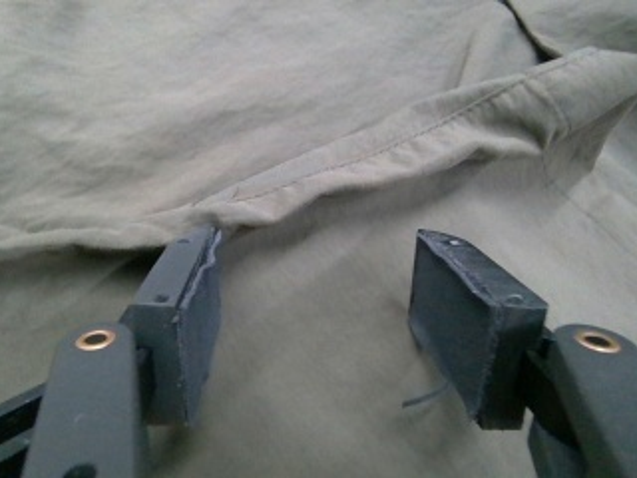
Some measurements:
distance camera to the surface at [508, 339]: 69 mm
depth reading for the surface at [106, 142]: 127 mm
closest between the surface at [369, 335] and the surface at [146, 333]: The surface at [146, 333]
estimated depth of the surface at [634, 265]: 146 mm
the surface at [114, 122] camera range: 131 mm
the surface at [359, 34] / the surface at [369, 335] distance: 130 mm
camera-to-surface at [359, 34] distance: 175 mm
